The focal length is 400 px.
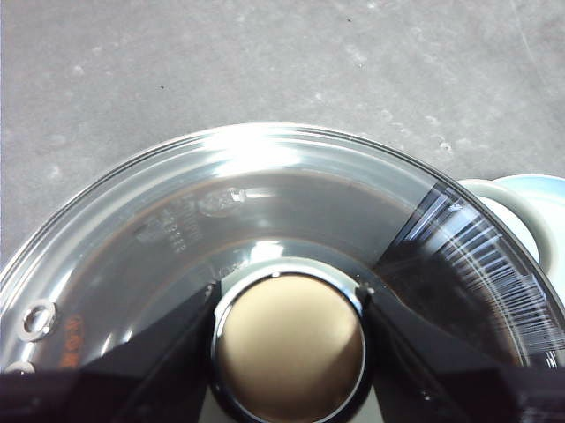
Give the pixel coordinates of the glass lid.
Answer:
(266, 194)

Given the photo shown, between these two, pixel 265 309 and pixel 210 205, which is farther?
pixel 210 205

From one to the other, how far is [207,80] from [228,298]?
343 mm

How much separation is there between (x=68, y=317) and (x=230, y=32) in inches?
14.31

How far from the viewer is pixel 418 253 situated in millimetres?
199

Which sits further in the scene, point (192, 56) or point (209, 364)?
point (192, 56)

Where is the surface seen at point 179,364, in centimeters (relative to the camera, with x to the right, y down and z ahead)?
(-2.7, 3.7, 9.7)

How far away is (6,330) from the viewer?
0.528ft

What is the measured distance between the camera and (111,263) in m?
0.184

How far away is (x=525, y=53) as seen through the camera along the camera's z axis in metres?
0.447

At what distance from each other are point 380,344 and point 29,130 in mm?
387

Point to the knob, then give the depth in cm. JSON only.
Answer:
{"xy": [290, 348], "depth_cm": 10.4}

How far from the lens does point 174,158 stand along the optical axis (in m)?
0.191

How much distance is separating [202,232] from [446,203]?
0.120m

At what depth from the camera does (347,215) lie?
20.2 cm

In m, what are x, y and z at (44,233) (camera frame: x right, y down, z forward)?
(-0.104, 0.009, 0.172)

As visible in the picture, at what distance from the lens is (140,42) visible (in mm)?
428

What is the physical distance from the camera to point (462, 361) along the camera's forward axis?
0.264ft

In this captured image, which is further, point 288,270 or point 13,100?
point 13,100
